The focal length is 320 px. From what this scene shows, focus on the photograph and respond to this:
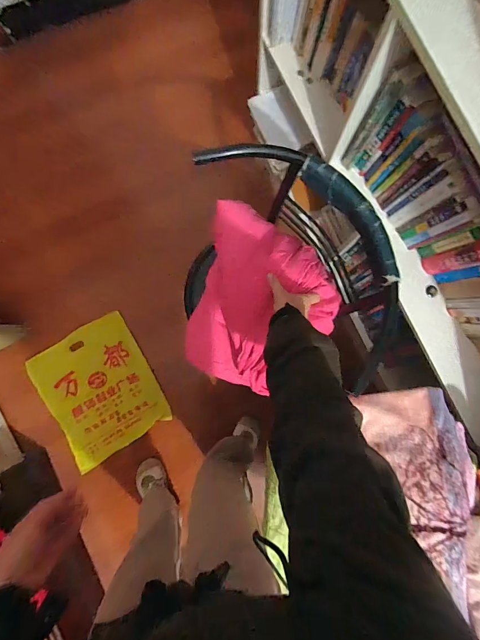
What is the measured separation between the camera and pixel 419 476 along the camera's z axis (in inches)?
22.93

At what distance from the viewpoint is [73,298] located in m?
1.660

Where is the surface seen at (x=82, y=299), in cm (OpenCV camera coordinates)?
(-78.4, -11.2, 166.8)

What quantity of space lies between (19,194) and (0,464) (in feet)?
3.701

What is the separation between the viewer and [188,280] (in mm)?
870

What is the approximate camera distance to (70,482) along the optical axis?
4.010ft

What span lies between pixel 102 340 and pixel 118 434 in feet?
1.142

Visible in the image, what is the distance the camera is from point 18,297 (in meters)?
1.603

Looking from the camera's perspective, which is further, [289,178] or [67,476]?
[67,476]

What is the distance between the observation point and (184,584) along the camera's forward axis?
1.406 ft

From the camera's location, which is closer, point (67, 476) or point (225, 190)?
point (67, 476)

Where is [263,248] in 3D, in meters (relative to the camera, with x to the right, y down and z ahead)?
(0.054, -0.158, 0.680)

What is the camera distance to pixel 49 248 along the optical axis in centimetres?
159.8

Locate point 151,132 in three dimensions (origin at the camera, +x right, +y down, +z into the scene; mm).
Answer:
(-403, -870, 1445)

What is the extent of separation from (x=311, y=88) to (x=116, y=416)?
1247mm

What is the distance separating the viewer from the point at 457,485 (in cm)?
55.8

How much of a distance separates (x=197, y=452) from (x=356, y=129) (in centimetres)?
117.2

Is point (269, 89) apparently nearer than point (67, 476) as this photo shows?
Yes

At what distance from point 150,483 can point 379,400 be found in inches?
35.22

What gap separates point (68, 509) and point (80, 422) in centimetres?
84.3

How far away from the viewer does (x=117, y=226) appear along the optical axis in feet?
5.287

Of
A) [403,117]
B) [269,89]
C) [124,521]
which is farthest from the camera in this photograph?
[124,521]

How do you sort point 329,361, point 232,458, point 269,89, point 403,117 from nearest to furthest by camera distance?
point 329,361 → point 403,117 → point 232,458 → point 269,89
